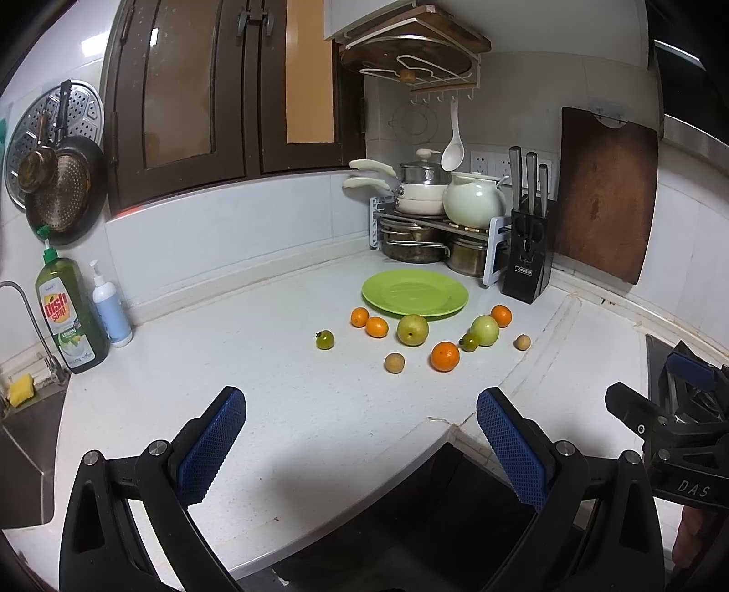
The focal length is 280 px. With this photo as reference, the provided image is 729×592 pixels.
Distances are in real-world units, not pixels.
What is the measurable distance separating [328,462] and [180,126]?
744 millimetres

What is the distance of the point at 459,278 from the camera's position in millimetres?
669

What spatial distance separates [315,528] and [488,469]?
0.196m

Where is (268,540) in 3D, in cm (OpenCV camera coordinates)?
(-8.2, 20.5, 17.5)

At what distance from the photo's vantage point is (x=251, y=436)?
0.282 metres

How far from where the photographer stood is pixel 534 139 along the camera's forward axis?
0.525 metres

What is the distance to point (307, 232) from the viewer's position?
729 millimetres

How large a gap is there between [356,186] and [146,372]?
0.671 m

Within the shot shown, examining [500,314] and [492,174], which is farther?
[492,174]

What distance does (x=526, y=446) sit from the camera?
2.64 inches

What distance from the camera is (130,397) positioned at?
0.309 metres

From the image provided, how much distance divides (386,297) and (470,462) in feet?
1.200

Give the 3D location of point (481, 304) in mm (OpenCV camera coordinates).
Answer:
(251, -9, 547)

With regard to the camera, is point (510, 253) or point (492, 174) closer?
point (510, 253)

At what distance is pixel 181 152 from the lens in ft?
1.611

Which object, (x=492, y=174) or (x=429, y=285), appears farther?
(x=492, y=174)

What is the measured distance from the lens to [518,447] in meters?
0.070

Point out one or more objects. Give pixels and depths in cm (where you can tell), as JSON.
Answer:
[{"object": "dish soap bottle", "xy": [69, 314]}, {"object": "pot rack", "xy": [443, 224], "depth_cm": 65.1}, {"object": "white speckled worktop", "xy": [283, 392], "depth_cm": 34.9}, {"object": "green plate", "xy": [415, 294], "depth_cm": 58.6}]
